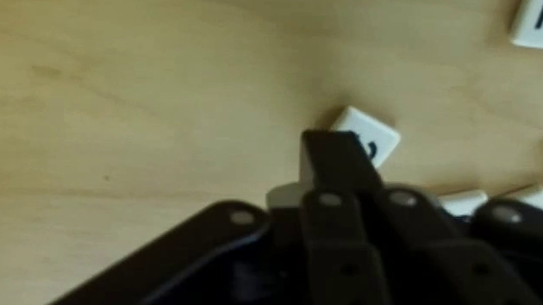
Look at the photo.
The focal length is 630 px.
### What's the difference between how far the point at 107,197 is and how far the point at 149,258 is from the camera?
The distance from the camera to the point at 107,197 exceeds that to the point at 149,258 by 80mm.

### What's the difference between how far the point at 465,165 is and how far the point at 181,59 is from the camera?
The distance from the camera to the point at 465,165 exceeds that to the point at 181,59 by 30mm.

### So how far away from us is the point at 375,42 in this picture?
Looking through the camera, the point at 375,42 is about 170mm away.

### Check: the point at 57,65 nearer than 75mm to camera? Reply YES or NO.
NO

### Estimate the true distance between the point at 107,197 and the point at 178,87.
The estimated distance from the point at 178,87 to the point at 107,197 is 43mm.

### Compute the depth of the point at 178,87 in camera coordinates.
Seen from the camera, the point at 178,87 lies at a depth of 171mm.

